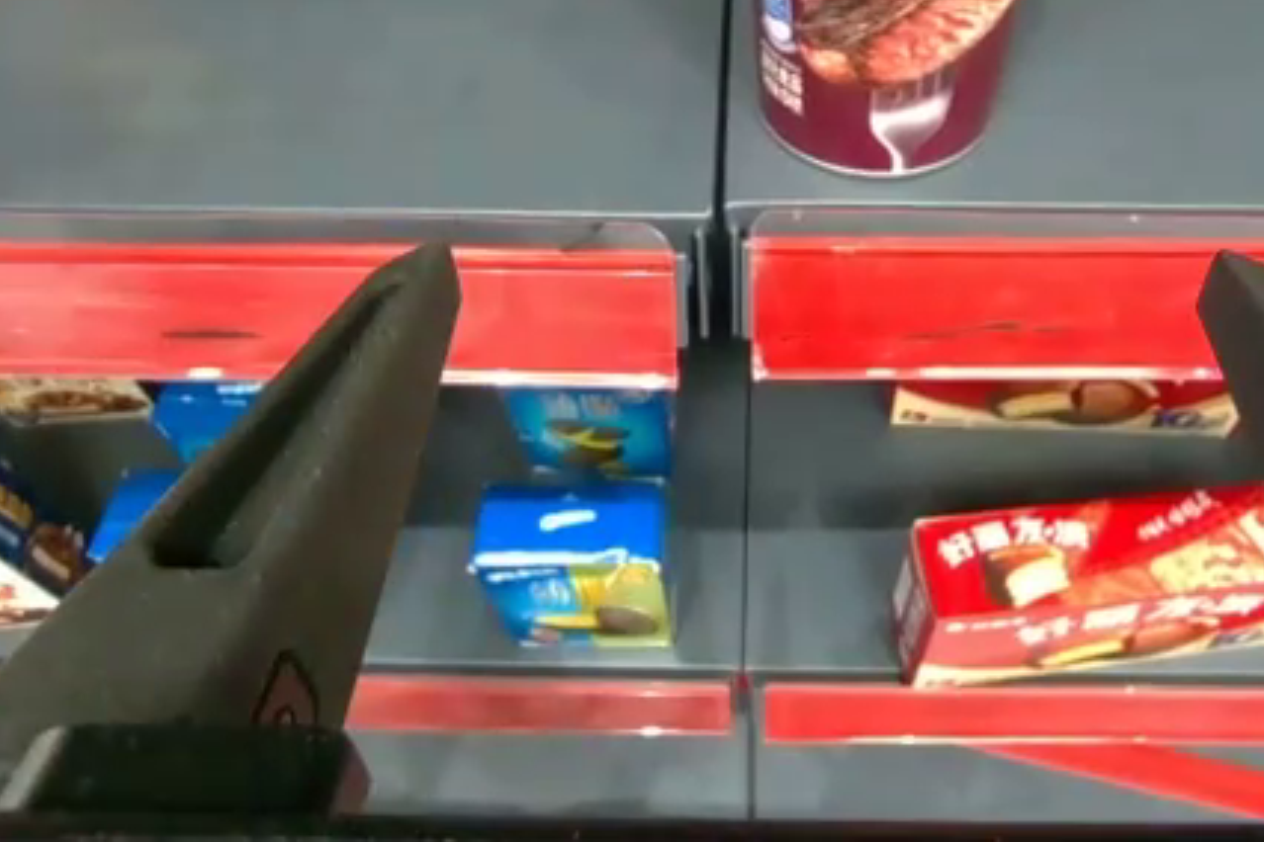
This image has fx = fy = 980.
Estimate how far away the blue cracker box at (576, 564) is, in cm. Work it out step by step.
Actual span ≈ 10.2 cm
Edges: (470, 564), (663, 564)
Apparent span = 663 - 470 = 193 px
Depth = focal length × actual span / apparent span = 980 × 10.2 / 193 = 51.8 cm
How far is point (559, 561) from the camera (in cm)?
51.8
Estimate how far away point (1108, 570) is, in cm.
51.6
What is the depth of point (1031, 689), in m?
0.601
